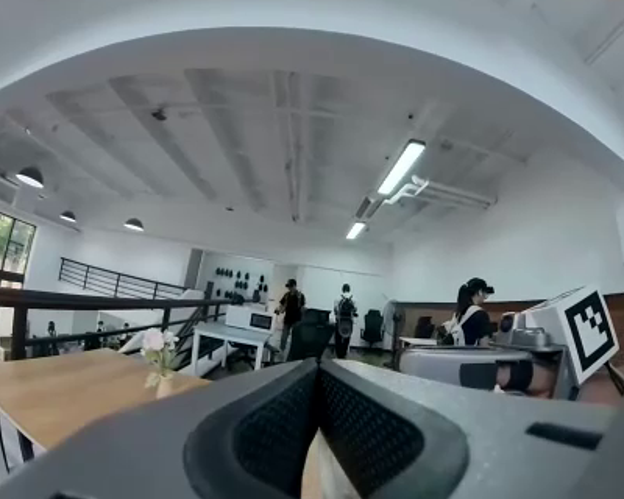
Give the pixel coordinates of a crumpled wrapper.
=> The camera can't see the crumpled wrapper from here.
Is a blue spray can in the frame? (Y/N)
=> N
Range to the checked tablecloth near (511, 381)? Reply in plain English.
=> This image doesn't seem to have a checked tablecloth in it.
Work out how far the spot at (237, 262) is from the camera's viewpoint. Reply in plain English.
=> Measured from the camera, the spot at (237, 262) is 6.29 m away.
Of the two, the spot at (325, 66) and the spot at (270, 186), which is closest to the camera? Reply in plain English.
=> Of the spot at (270, 186) and the spot at (325, 66), the one nearer the lens is the spot at (325, 66).
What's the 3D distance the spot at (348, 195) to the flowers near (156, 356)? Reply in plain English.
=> A straight line from the spot at (348, 195) to the flowers near (156, 356) would be 4.61 m long.
